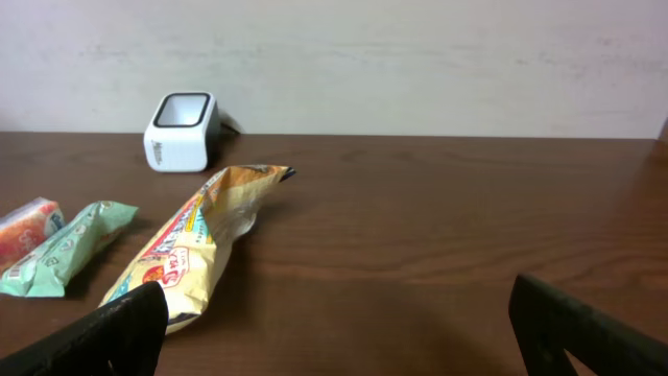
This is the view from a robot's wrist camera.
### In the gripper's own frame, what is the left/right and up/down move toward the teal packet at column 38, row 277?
Left: 25.1 cm, down: 11.8 cm.

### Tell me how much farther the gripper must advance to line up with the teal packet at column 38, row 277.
About 15.5 cm.

